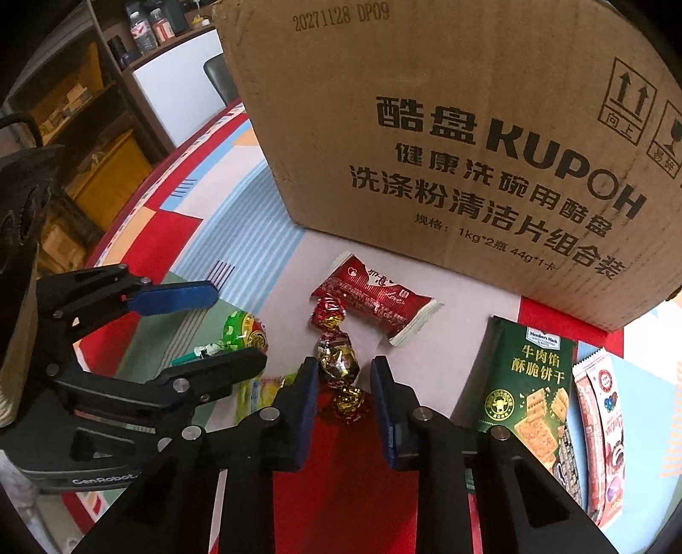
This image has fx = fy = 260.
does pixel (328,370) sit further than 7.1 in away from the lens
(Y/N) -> N
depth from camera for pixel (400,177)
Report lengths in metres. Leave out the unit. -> 0.097
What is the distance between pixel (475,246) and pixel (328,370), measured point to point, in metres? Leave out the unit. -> 0.088
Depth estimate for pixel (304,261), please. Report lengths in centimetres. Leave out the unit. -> 16.3
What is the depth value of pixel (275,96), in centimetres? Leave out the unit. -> 8.1
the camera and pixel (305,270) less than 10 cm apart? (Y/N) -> N
